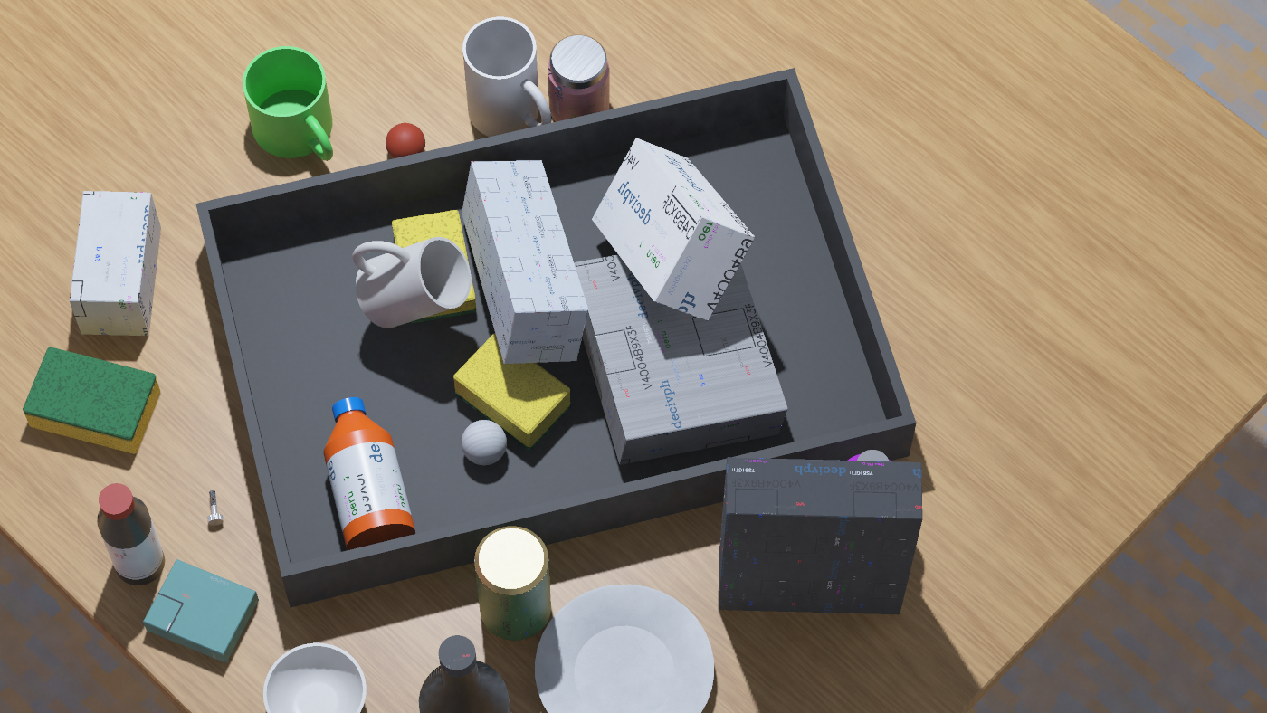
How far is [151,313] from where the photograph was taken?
9.264ft

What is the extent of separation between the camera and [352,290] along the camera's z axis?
283.2cm

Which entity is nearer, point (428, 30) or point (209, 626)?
point (209, 626)

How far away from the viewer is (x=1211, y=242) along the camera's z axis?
2865 millimetres

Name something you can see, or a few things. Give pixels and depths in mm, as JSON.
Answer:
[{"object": "box", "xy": [115, 263], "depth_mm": 2767}, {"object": "sponge", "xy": [91, 400], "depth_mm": 2741}]

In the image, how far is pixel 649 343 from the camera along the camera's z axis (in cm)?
273.5

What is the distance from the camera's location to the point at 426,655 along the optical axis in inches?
105.03

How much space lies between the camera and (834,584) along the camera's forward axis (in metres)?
2.624

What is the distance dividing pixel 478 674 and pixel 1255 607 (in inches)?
59.67

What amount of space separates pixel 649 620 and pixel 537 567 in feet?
0.499

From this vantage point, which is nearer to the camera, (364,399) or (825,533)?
(825,533)

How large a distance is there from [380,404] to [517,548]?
0.269 m

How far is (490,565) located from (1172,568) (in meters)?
1.327

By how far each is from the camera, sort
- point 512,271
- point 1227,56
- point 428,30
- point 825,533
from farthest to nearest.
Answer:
point 1227,56
point 428,30
point 512,271
point 825,533

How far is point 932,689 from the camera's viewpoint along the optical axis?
2656mm

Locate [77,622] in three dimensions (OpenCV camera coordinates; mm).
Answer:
(-688, 329, 3591)

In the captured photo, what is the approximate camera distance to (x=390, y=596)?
2693mm

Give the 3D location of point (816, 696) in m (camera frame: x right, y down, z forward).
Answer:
(0.167, 0.310, 2.652)
